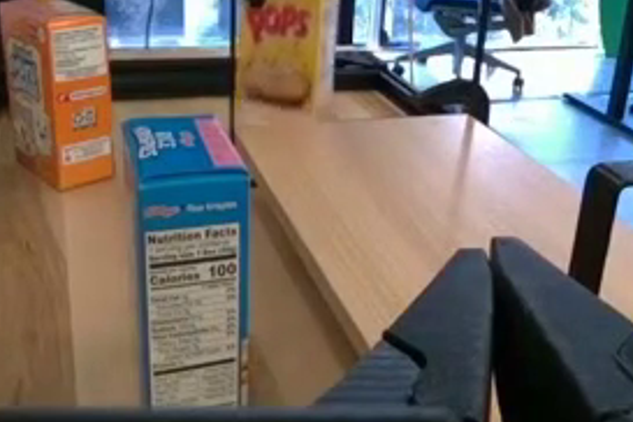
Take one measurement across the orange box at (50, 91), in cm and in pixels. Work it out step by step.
True span ≈ 7.3 cm
Edges: (11, 95), (110, 87)
Apparent span = √((110 − 11)² + (95 − 87)²) = 99 px
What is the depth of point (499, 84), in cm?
376.4
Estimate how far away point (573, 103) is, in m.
3.675
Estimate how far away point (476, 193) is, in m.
0.487
